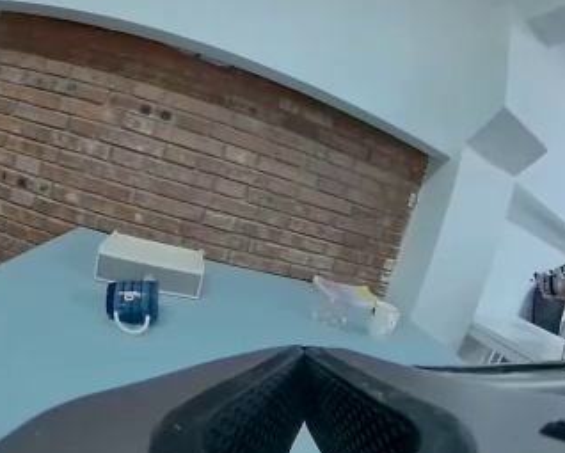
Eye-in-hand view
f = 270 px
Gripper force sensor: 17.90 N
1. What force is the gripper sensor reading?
The gripper force sensor reads 17.90 N.
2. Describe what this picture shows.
A gripper points toward a light blue surface holding a blue mug, a white box, a clear container and a white cup, with a brick wall behind them.
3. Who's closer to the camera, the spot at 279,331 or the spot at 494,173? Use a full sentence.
Checking the spot at 279,331 against the spot at 494,173, the one with less depth is the spot at 279,331.
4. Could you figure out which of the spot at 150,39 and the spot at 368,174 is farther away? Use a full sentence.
Looking at the spot at 150,39 and the spot at 368,174, the one further back is the spot at 368,174.
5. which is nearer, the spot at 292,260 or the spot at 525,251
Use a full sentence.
Looking at the spot at 292,260 and the spot at 525,251, the camera sits closer to the spot at 292,260.
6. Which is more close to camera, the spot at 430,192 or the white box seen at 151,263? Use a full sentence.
Of the spot at 430,192 and the white box seen at 151,263, the shallower in depth is the white box seen at 151,263.
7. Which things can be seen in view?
blue mug, white box, clear container, white cup, brick wall, gripper fingers
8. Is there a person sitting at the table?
No, nobody is sitting at the table.
